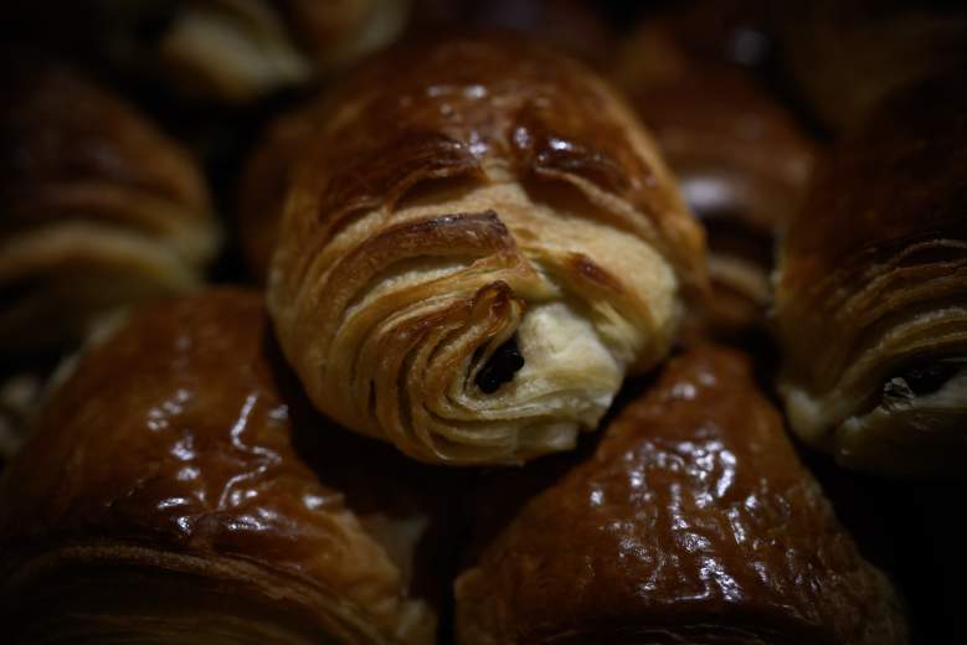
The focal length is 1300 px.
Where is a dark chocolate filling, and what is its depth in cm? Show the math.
Location: (921, 378)
Edge pixels: (883, 391), (957, 367)
Size in the image = √((957 - 883)² + (391 - 367)²) = 78 px
Real size ≈ 1.4 cm
Distance from the camera = focal length × real size / size in the image = 1300 × 1.4 / 78 = 23.3 cm
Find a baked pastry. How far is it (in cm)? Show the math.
Location: (477, 252)
Edge pixels: (376, 434), (581, 66)
Size in the image = √((581 - 376)² + (434 - 66)²) = 421 px
Real size ≈ 7.8 cm
Distance from the camera = focal length × real size / size in the image = 1300 × 7.8 / 421 = 24.1 cm
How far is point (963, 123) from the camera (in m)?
0.243
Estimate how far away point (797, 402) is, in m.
0.254
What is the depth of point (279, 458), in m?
0.252
